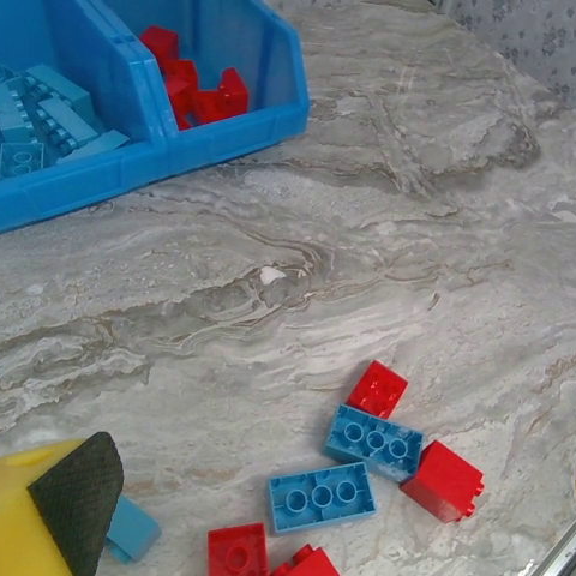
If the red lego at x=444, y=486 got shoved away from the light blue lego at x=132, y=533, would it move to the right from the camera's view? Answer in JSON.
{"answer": "yes"}
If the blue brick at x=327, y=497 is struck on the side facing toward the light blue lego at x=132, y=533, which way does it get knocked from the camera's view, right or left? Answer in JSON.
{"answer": "right"}
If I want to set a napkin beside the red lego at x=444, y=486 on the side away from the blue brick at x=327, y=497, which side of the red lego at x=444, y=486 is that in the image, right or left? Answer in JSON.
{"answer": "right"}
